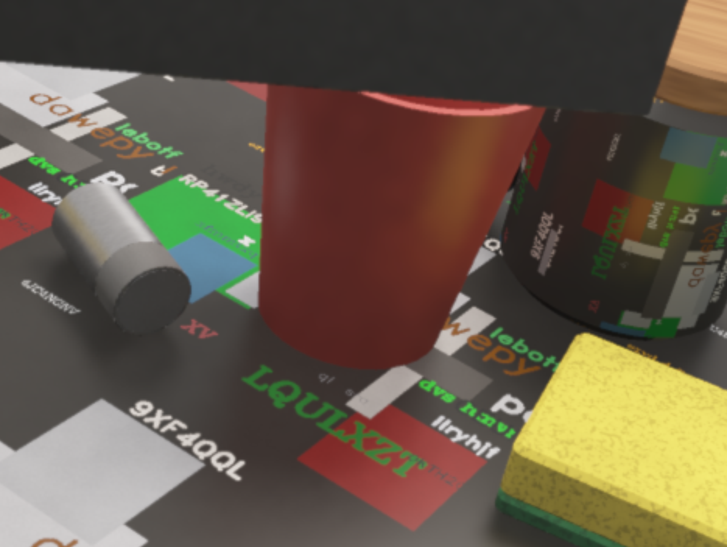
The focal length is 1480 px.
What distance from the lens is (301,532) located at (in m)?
0.411

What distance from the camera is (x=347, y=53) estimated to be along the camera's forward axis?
1.041ft

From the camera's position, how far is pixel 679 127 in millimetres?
472

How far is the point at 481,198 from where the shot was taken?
1.457 feet

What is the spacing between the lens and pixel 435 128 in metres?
0.416

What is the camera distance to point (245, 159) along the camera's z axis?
57.5cm

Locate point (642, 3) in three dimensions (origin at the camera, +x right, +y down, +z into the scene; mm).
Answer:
(62, -60, 327)

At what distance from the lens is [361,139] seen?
0.422 metres

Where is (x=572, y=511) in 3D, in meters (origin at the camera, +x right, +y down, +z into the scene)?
(0.059, 0.068, 0.422)

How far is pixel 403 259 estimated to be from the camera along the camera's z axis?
44.8 centimetres

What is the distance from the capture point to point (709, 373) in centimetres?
51.7

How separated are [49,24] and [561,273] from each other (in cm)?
25.7

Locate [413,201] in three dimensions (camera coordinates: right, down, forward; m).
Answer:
(0.015, -0.021, 0.433)
